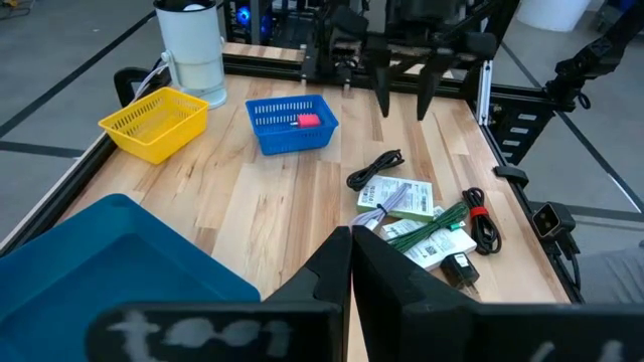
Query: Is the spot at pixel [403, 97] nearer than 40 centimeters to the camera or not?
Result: no
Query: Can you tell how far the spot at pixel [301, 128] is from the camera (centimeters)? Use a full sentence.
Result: The spot at pixel [301, 128] sits 57.5 centimeters from the camera.
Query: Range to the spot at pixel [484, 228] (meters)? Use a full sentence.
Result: From the lens, the spot at pixel [484, 228] is about 0.495 meters away.
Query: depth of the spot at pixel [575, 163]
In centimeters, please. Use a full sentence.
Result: In camera coordinates, the spot at pixel [575, 163] has a depth of 214.2 centimeters.
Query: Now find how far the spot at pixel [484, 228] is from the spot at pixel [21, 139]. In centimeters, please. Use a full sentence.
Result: distance from the spot at pixel [21, 139] to the spot at pixel [484, 228] is roughly 224.1 centimeters
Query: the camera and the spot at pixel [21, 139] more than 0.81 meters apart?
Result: yes
